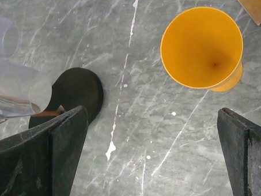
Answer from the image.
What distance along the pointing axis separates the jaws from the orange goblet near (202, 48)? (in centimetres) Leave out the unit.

14.3

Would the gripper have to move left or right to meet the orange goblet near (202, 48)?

right

